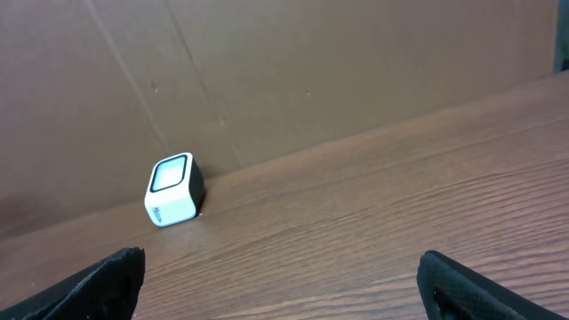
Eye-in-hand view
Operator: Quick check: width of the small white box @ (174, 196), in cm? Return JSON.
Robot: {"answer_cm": 11.1}
